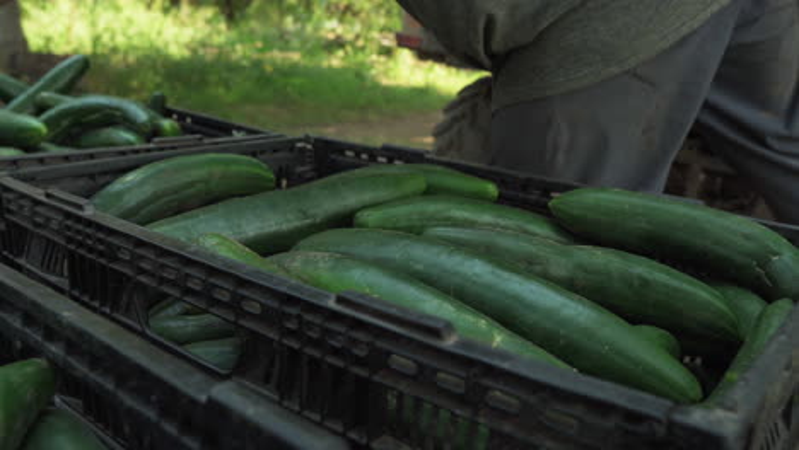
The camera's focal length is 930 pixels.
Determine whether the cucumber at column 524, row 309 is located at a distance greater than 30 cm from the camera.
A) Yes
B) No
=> A
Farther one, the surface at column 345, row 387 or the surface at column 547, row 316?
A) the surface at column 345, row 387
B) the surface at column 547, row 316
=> B
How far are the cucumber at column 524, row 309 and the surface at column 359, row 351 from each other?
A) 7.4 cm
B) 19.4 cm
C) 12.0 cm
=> C
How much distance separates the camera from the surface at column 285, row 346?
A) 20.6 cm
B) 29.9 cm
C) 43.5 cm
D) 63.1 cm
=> C
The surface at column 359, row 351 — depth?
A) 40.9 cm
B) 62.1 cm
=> A
